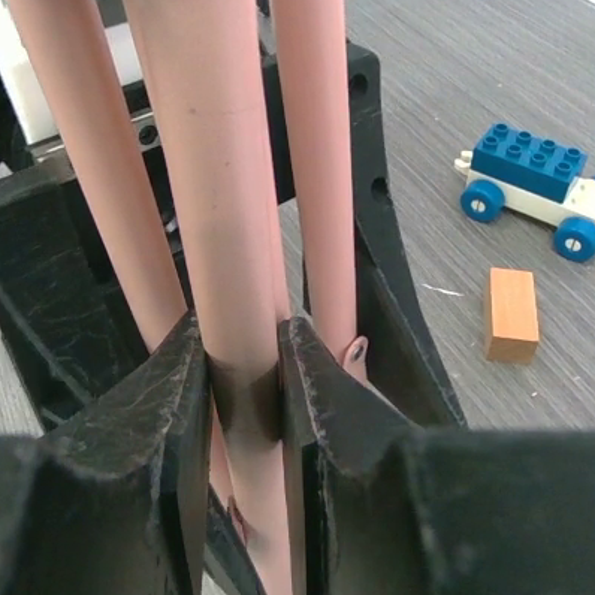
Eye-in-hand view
Calling sorted(objects, key=lambda o: o.y) on pixel coordinates with y pointing down, which is last, the small wooden block seen at 512,341 or the toy car?
1: the small wooden block
2: the toy car
Answer: 1
Would the toy car have a smaller row number than the small wooden block seen at 512,341 in an image array where row 0 is the top?
1: no
2: yes
Answer: 2
Poking the toy car so it moves toward the image's vertical centre line: right or left side?
1: left
2: right
Answer: 2
